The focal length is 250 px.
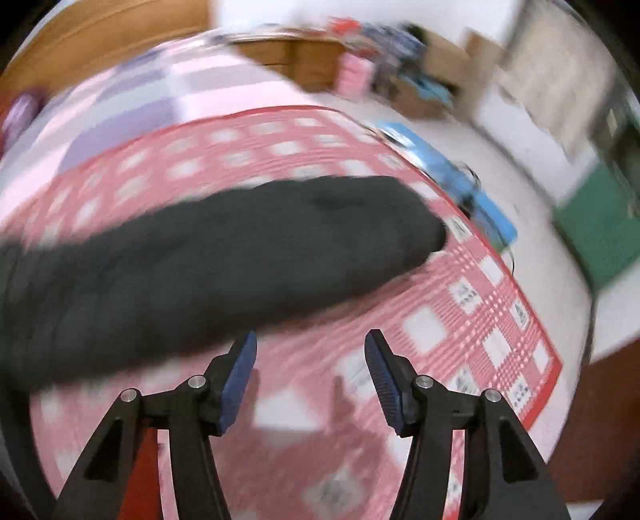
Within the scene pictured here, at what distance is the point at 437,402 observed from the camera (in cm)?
6.2

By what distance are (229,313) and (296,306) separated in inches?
1.88

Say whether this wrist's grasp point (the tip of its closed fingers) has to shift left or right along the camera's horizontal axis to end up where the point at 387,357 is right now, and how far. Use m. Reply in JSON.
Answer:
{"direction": "right", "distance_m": 0.028}

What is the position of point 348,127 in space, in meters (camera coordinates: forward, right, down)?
(0.415, 0.067, -0.274)

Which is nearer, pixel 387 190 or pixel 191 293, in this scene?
pixel 191 293

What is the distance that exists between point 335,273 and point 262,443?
0.139 metres

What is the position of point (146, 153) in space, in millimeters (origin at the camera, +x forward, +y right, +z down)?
(294, -267, -185)

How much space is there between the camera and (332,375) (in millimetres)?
182

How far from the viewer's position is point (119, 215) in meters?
0.228

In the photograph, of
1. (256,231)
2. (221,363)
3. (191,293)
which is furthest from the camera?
(256,231)

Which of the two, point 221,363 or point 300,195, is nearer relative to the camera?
point 221,363

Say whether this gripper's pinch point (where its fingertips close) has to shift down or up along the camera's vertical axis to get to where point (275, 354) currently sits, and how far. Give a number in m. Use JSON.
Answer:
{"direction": "down", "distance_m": 0.030}

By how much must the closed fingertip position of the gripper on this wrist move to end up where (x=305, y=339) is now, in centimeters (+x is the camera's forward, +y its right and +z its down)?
(6.5, -0.8, 2.0)

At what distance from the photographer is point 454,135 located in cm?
178.2

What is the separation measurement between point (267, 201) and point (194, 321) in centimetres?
11.5

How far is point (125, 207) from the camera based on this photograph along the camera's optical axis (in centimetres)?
23.5

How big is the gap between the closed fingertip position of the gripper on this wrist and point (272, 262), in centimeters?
6.5

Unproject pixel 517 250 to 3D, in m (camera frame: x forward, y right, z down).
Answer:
(1.107, 1.232, -0.116)

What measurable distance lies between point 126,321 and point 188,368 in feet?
0.199

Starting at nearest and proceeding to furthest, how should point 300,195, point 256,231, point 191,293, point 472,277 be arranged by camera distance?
point 191,293 → point 256,231 → point 300,195 → point 472,277

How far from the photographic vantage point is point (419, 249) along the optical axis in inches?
7.89

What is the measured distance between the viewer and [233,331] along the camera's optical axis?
0.172m

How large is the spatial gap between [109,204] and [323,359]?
32.3 centimetres

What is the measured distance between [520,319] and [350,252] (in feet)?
0.900

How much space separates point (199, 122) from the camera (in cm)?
35.9

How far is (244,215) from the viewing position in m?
0.191

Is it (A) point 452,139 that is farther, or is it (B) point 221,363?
(A) point 452,139
